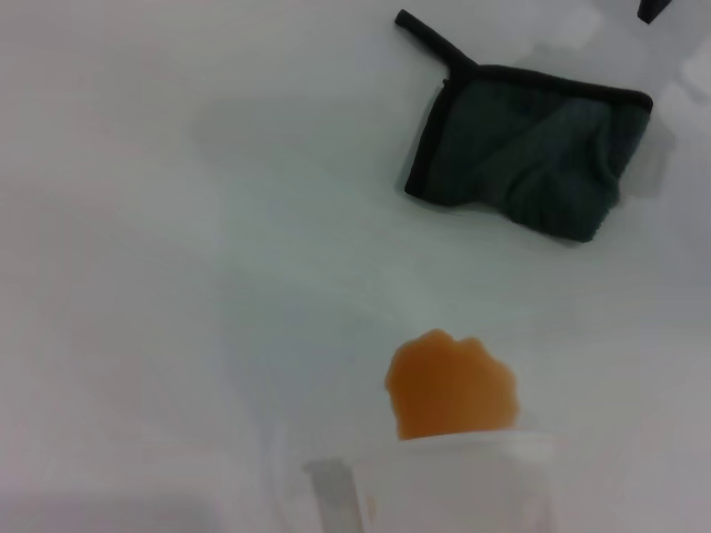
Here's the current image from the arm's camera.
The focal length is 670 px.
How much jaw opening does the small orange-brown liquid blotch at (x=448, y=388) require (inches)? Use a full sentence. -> The true width of the small orange-brown liquid blotch at (x=448, y=388) is 2.2 in.
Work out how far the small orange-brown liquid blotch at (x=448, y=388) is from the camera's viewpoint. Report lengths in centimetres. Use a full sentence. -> In this image, the depth of the small orange-brown liquid blotch at (x=448, y=388) is roughly 28.8 cm.
